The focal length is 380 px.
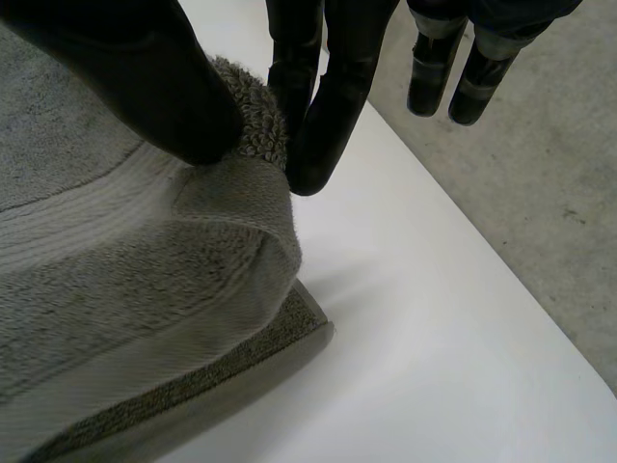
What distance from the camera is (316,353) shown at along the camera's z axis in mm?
250

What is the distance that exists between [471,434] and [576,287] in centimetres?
32.8

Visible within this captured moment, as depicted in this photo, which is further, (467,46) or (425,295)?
(467,46)

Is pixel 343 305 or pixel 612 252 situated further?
pixel 612 252

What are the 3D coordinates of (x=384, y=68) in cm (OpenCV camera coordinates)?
(13.1, -26.4, 62.8)

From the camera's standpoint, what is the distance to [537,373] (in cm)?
40.4

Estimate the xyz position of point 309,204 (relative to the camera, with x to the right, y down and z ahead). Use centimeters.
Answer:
(0.4, -2.3, 35.9)

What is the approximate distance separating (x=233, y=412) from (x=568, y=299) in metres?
0.503

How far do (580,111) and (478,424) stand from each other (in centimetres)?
40.2

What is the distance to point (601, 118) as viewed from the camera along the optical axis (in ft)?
1.498

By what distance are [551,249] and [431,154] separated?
21.7 cm

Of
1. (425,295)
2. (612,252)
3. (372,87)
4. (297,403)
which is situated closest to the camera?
(297,403)

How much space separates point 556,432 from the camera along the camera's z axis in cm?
35.9

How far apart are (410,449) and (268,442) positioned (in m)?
0.104

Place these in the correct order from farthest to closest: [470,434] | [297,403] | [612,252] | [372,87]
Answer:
1. [372,87]
2. [612,252]
3. [470,434]
4. [297,403]

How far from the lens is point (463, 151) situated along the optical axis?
568 millimetres

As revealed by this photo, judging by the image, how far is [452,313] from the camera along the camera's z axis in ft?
1.236

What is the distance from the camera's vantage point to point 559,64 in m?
0.474

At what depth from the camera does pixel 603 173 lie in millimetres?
464

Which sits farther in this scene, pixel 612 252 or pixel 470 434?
pixel 612 252

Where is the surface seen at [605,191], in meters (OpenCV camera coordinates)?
(0.372, -0.046, 0.465)

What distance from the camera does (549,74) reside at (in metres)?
0.482

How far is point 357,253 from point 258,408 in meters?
0.180
